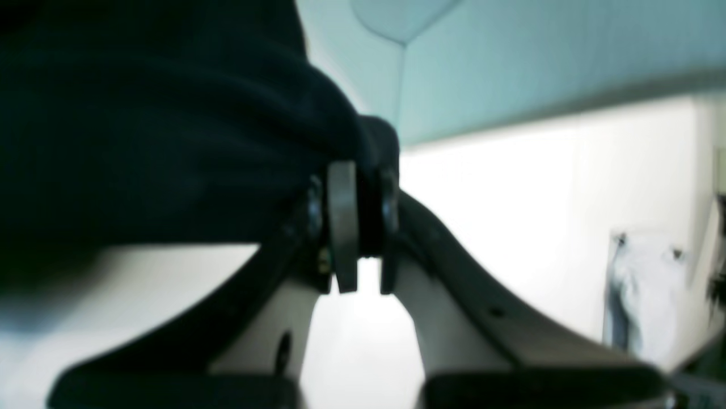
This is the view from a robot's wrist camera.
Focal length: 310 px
Camera distance of pixel (636, 285)? -> 511 mm from the camera.
Pixel (615, 103) and pixel (636, 183): which of them is farther from the lens? -> Pixel (636, 183), by depth.
Which is nearest the camera out of pixel (29, 392) and pixel (625, 282)? -> Pixel (29, 392) is closest.
Is it more than 100 mm from the camera to pixel (40, 366)? Answer yes or no. -> yes
Depth estimate for pixel (473, 55), please. -> The camera is 201 mm from pixel (473, 55).
How far apart are pixel (625, 282) and pixel (636, 285) in real space, point to point? -> Close to 32 mm.
